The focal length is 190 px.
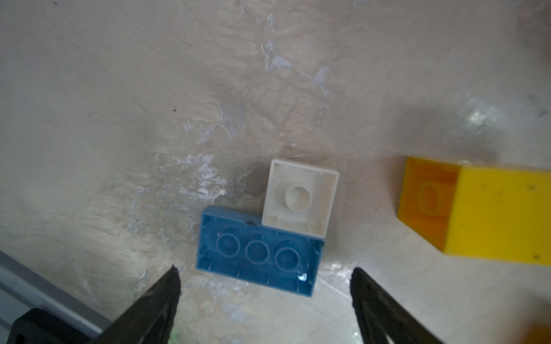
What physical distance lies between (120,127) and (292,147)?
0.099 m

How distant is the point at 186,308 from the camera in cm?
12.5

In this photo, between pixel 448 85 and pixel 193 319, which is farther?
pixel 193 319

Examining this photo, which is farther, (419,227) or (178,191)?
(178,191)

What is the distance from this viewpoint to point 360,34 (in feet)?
0.298

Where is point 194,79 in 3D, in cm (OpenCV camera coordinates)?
(-3.7, -4.3, 10.3)

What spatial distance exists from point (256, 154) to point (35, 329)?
0.198 m

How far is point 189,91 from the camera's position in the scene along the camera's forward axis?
4.09 inches

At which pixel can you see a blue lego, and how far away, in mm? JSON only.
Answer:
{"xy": [259, 250], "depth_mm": 102}

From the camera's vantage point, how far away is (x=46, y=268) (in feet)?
0.438

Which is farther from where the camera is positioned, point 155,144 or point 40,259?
point 40,259

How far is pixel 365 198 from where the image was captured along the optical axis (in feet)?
0.335

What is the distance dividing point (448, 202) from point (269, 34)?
103 millimetres

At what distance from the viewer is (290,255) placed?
101 mm

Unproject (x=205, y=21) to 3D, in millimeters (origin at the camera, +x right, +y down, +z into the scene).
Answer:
(-30, -69, 98)

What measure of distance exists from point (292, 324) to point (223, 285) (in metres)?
0.048

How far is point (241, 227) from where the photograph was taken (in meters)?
0.101

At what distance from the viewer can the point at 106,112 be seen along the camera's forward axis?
0.111 m
